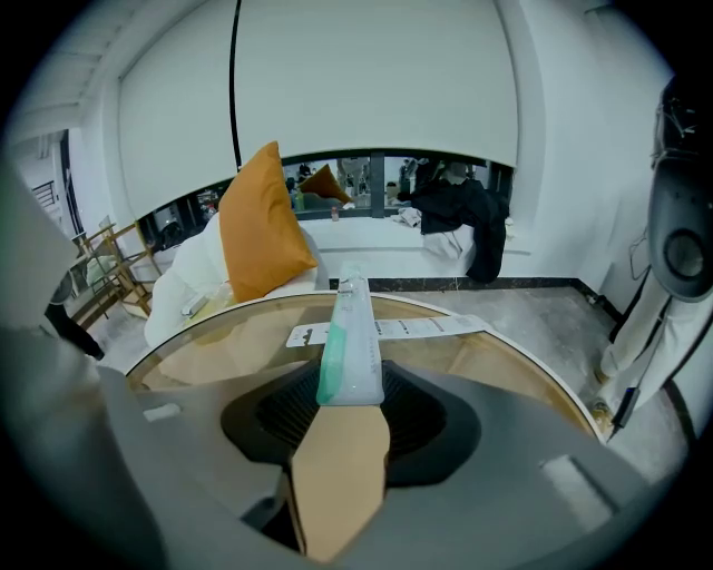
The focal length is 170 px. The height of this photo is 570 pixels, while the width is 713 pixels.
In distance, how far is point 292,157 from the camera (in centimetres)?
81.2

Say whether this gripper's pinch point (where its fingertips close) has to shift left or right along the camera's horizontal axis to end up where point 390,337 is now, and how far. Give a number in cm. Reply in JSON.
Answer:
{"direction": "right", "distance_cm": 4.1}

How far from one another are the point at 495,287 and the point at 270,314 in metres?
1.277

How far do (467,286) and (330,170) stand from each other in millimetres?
1486

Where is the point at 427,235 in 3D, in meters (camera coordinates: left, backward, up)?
(-0.362, -0.774, 0.224)

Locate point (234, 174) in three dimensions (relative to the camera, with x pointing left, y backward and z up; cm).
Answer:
(75.3, -83.6, 68.0)

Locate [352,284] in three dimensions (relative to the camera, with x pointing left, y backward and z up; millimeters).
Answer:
(1, -179, -3)

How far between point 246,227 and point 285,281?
0.677 feet

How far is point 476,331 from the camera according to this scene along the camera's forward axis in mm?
172

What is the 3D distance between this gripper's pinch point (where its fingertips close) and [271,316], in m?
0.186

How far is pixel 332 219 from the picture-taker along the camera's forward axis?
1.001m

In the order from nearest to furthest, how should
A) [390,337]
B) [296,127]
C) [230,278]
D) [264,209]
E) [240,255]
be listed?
[390,337] → [264,209] → [240,255] → [230,278] → [296,127]

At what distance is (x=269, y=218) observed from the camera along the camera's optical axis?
16.50 inches

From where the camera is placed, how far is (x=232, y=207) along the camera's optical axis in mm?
509

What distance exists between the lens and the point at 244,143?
0.736 metres

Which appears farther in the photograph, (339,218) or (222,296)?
(339,218)

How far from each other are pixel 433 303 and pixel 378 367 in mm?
937

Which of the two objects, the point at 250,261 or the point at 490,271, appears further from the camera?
the point at 490,271

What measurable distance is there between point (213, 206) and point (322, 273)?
956 millimetres

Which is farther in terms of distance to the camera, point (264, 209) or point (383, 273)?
point (383, 273)

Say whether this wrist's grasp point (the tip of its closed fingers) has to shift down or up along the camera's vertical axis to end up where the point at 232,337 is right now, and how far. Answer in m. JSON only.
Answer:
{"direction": "down", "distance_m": 0.034}

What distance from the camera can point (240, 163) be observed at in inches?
31.61

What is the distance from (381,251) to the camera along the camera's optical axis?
86.7cm

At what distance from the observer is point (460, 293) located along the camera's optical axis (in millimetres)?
954

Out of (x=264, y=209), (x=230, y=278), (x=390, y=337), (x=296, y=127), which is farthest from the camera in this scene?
(x=296, y=127)

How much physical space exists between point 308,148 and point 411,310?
0.992 m

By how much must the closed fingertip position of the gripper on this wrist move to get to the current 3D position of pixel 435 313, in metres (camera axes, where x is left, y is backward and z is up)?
(-0.116, -0.104, 0.010)
